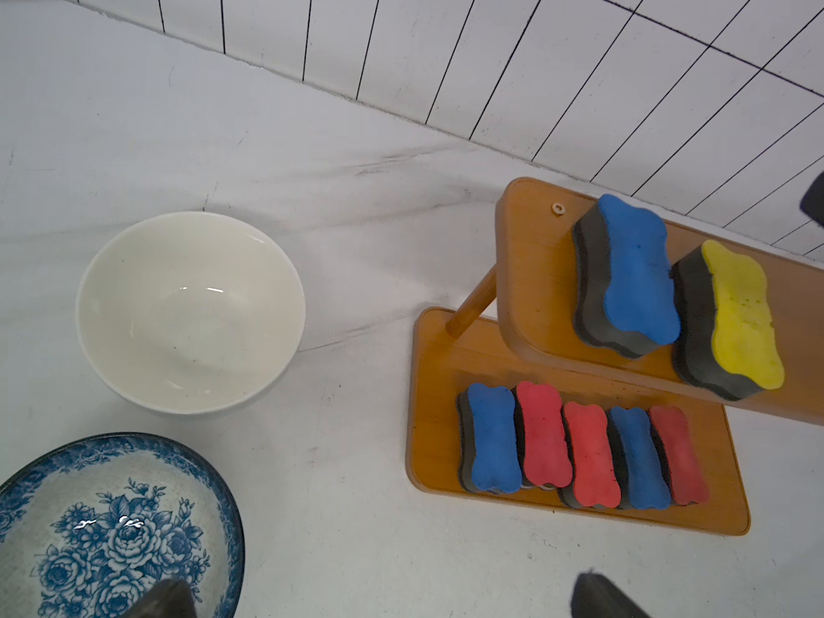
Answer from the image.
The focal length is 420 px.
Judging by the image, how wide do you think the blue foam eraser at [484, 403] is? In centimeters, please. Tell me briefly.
A gripper closing on the blue foam eraser at [484, 403] needs an opening of about 3.6cm.
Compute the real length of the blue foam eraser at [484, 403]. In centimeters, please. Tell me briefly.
Lengthwise, the blue foam eraser at [484, 403] comes in at around 6.7cm.
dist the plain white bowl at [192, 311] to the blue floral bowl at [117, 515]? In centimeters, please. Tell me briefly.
Straight-line distance, the plain white bowl at [192, 311] to the blue floral bowl at [117, 515]: 12.5cm.
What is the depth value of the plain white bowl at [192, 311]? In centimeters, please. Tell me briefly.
Seen from the camera, the plain white bowl at [192, 311] lies at a depth of 28.8cm.
